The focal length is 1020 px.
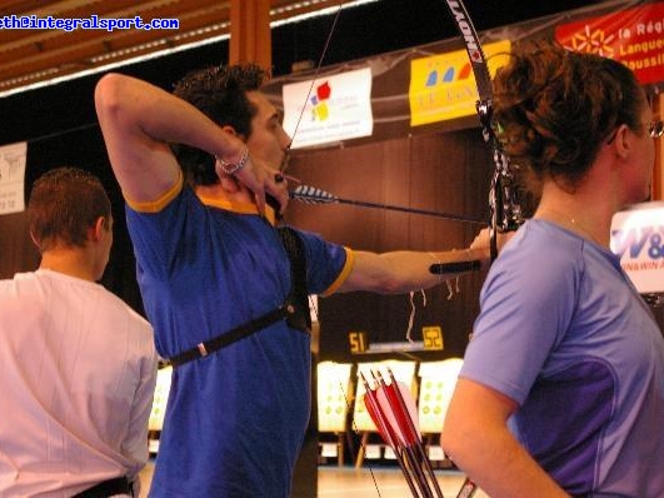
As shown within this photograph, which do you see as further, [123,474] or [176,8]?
[176,8]

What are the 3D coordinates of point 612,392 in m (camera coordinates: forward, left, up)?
(1.13, -0.31, -0.16)

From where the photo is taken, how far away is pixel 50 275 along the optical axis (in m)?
2.11

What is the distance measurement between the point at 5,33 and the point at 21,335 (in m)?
6.54

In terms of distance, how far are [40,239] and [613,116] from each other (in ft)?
4.51

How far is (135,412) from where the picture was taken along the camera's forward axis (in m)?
2.14

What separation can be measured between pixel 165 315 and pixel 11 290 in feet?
1.68

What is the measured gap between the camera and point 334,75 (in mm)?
6902

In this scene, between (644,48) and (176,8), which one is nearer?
(644,48)

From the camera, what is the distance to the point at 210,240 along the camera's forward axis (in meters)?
1.70

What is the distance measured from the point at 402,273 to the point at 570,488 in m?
1.07

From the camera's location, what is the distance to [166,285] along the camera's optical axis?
1695 mm

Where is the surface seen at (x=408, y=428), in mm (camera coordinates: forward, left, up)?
(1949, -146, -345)

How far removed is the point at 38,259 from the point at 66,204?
1011cm

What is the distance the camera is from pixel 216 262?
169 centimetres

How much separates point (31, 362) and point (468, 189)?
795 cm

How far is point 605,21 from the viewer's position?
18.3ft

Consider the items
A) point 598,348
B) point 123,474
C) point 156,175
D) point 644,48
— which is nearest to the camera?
point 598,348

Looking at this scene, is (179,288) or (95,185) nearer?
(179,288)

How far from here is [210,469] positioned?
1.62m

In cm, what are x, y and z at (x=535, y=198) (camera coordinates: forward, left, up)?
(138, -28, 7)

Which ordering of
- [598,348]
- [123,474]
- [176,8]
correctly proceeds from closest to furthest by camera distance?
[598,348]
[123,474]
[176,8]

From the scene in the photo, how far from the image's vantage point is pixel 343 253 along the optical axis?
2058 millimetres
